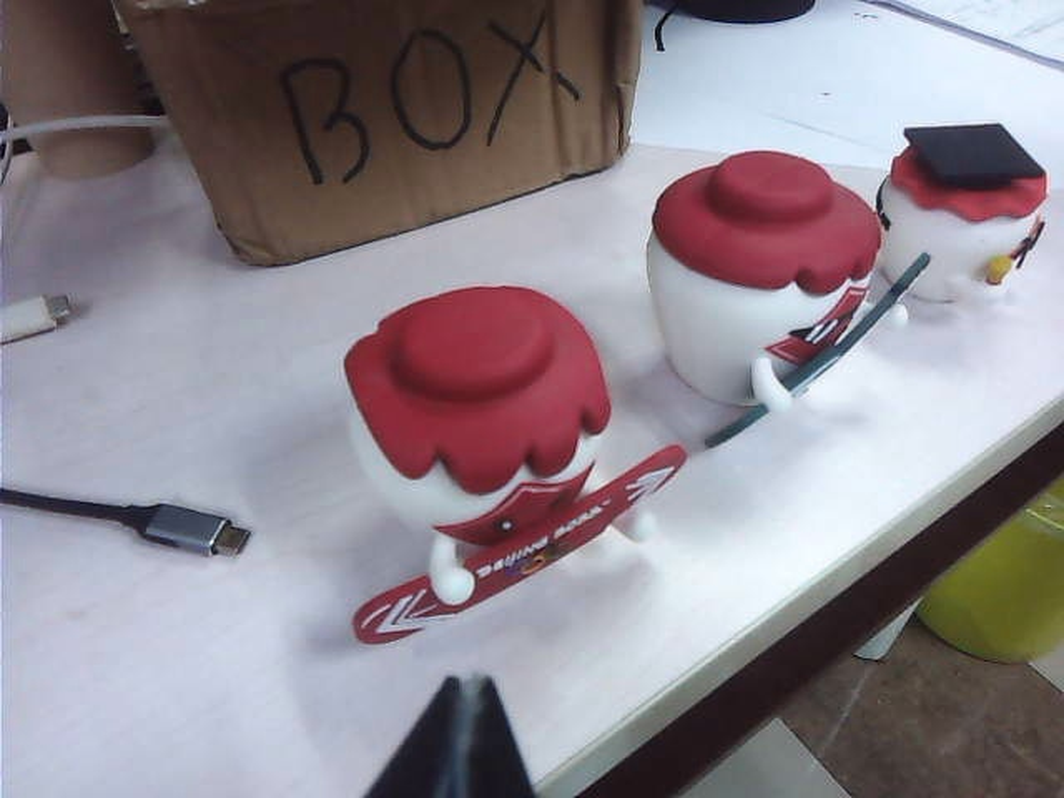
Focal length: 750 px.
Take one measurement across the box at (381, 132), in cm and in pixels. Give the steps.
Actual size: about 19.1 cm
Endpoints: (178, 132), (625, 132)
Apparent size = 625 - 178 = 447 px
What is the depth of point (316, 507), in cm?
23.2
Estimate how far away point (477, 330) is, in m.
0.173
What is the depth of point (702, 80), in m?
0.437
